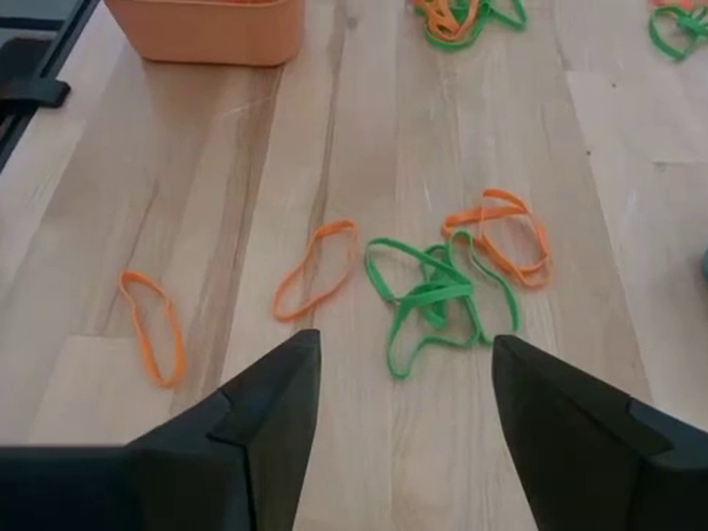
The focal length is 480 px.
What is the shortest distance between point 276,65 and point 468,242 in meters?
0.22

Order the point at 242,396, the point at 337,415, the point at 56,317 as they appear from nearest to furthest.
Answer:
the point at 242,396 < the point at 337,415 < the point at 56,317

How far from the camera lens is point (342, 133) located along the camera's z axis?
357 millimetres

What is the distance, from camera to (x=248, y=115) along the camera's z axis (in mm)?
366

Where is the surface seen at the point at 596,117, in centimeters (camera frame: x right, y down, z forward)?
(18.8, -11.5, 36.5)

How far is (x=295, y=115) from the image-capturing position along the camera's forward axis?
366mm

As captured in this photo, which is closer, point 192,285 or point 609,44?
point 192,285

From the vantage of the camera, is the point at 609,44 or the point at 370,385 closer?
the point at 370,385

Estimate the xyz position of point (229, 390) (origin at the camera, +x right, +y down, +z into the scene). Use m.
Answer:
(-0.019, 0.019, 0.074)

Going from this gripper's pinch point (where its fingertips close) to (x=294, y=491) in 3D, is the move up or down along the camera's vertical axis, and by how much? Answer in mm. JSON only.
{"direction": "down", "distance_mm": 21}

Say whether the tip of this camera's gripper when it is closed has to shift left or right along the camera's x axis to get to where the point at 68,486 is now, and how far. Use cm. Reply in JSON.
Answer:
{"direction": "left", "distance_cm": 3.4}

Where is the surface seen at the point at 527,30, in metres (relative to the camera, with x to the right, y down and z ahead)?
(0.155, -0.210, 0.422)

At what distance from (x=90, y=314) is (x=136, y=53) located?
24.3 cm

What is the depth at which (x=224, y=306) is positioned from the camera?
283mm

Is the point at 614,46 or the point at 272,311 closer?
the point at 272,311

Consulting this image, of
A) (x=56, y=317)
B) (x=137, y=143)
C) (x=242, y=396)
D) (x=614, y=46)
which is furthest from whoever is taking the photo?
(x=614, y=46)

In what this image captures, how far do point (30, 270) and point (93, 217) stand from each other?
0.161 ft

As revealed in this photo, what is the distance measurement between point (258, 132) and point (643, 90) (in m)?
0.31

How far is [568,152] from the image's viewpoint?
1.134ft

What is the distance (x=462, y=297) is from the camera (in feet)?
0.93

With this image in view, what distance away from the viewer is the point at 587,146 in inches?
13.71

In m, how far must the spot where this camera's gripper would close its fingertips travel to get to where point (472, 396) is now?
0.16

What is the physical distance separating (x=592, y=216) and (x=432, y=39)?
211mm

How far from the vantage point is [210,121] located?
36.4cm

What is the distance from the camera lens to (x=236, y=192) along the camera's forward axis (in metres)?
0.33

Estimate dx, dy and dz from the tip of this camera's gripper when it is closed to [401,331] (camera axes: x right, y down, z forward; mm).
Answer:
(14, 19, 165)

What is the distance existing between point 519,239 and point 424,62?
0.19m
